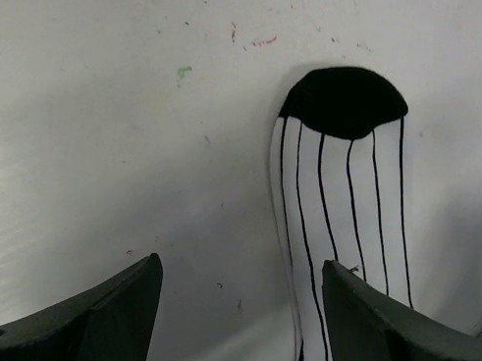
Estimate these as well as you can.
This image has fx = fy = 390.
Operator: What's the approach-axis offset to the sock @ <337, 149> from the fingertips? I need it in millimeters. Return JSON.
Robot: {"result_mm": 76}
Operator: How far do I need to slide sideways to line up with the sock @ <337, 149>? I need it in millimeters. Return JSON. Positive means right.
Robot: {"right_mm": 47}
